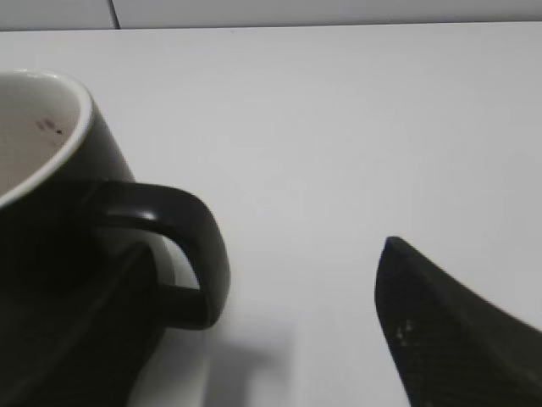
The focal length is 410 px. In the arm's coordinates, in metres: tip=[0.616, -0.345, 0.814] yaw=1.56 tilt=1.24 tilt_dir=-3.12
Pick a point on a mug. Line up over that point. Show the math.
Mug: pixel (85, 260)
Going straight down, the gripper lands at: (279, 347)
Gap right in the picture ≈ -0.047 m
Gap up in the picture ≈ -0.003 m
Picture right, in the arm's axes = (cos(yaw), sin(yaw)) = (cos(1.56), sin(1.56)) = (0.011, 1.000)
Picture up, in the arm's axes = (-sin(yaw), cos(yaw)) = (-1.000, 0.011)
Move = gap right × picture right + gap up × picture up = -0.047 × (0.011, 1.000) + (-0.003) × (-1.000, 0.011) = (0.002, -0.047) m
New position = tip + move = (0.616, -0.345) + (0.002, -0.047) = (0.618, -0.392) m
Distance to move = √(0.002² + (-0.047)²) = 0.047 m
Already lined up (within 0.02 m)? 0.047 ≥ 0.02, so no
